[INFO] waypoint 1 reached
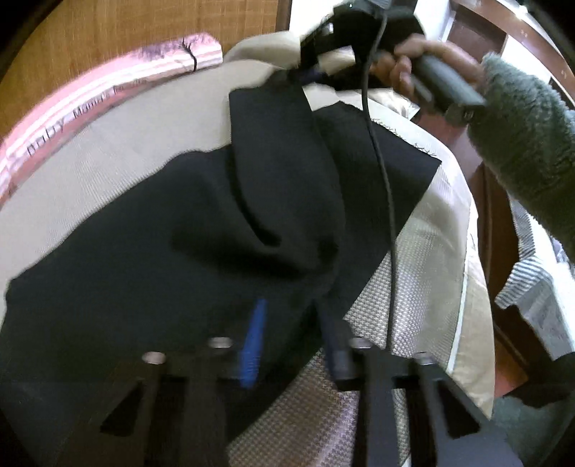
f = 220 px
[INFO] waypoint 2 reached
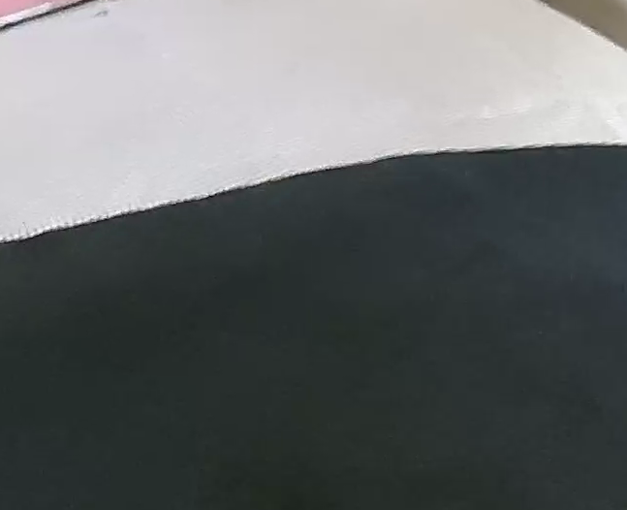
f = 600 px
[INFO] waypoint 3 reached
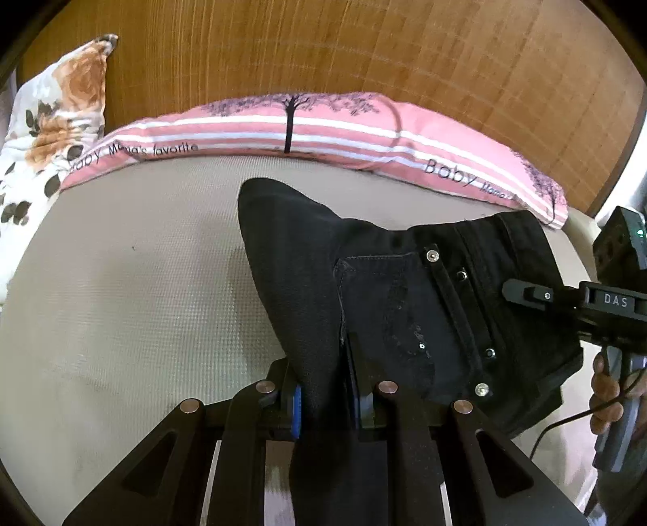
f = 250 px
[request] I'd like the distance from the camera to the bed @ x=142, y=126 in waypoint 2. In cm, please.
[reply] 28.0 centimetres
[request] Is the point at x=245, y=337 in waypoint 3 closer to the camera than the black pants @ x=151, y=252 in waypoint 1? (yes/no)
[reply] no
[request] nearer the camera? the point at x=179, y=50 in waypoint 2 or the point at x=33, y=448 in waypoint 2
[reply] the point at x=33, y=448 in waypoint 2
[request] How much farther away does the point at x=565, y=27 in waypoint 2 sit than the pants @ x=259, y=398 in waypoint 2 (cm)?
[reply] 36.7 centimetres
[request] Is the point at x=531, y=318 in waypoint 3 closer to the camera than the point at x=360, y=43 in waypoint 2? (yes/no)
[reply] yes
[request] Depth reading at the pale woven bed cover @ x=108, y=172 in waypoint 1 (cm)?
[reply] 18.1 centimetres
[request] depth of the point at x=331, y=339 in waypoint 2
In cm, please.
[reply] 18.5 centimetres
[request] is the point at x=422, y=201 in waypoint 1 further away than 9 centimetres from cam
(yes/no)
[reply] yes
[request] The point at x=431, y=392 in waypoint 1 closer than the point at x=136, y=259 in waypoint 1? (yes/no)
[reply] yes
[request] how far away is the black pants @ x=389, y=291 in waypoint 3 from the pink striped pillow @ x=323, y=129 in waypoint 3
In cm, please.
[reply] 22.7 centimetres
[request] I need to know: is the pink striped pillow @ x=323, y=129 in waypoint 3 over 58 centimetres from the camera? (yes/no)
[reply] no
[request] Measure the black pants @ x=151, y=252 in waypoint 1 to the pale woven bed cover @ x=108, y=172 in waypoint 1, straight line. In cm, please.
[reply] 14.3 centimetres
